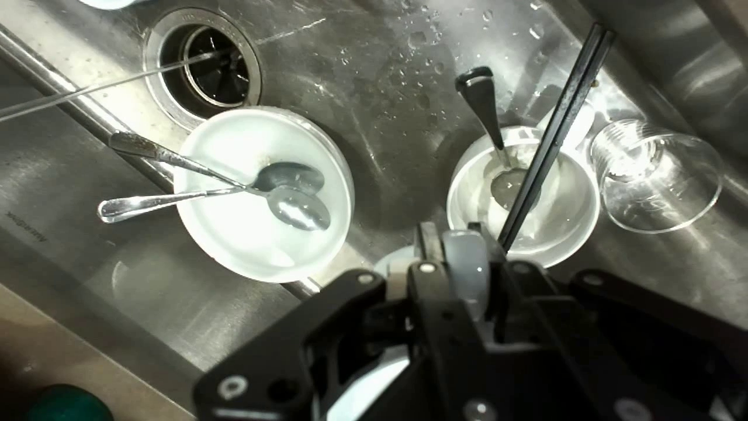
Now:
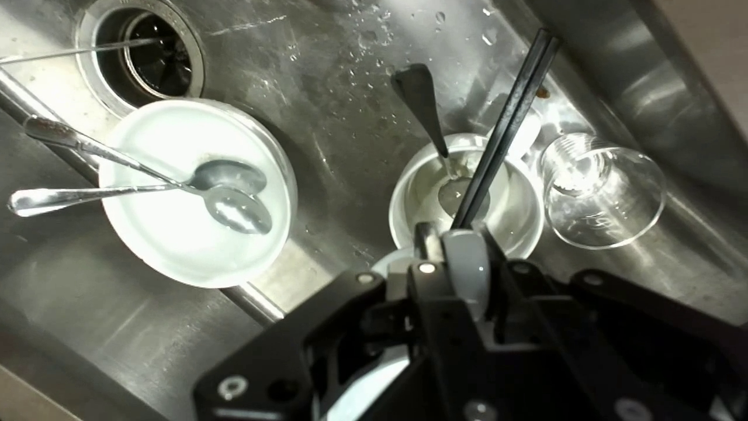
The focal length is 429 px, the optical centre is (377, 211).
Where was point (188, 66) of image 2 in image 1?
[243, 75]
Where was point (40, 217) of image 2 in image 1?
[123, 223]
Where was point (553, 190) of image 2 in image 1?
[606, 178]
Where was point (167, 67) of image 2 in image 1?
[223, 76]
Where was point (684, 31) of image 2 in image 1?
out of view
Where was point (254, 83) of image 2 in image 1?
[308, 88]
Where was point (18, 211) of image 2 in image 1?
[105, 219]
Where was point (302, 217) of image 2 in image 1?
[357, 212]
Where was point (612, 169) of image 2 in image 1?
[664, 154]
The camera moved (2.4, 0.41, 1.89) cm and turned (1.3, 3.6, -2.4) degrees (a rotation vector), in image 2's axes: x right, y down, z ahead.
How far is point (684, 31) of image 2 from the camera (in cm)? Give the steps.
Same point in image 1: out of view, so can't triangulate
Estimated depth ≈ 14.9 cm
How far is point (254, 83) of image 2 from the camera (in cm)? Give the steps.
Same point in image 1: (308, 88)
Lens distortion: small
Corrected for the turn = (308, 88) rotated by (-1.3, -3.6, 2.4) degrees = (286, 94)
Disparity in x = 286 − 254 = 32 px
Pixels from centre = 286 − 377 = -91 px
Depth = (focal length × move right − pixels from centre × move ahead) ÷ disparity = (429 × 2.4 − (-91) × 1.89) ÷ 32 = (1029.6 − (-171.99)) ÷ 32 = 1201.59 ÷ 32 = 37.5 cm
